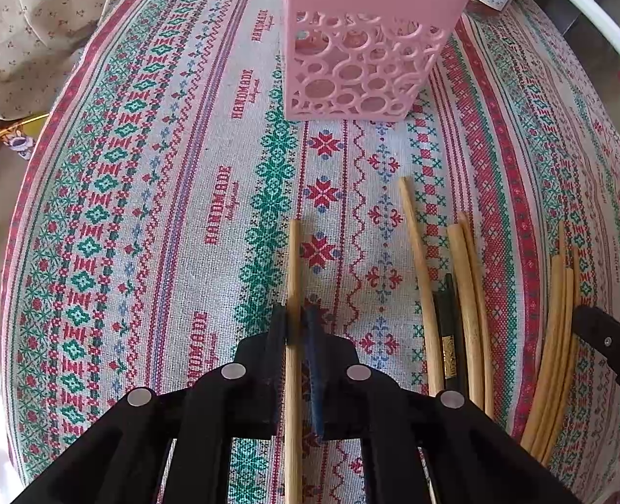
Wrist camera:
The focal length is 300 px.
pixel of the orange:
No orange in this image.
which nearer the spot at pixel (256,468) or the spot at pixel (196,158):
The spot at pixel (256,468).
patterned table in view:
Yes.
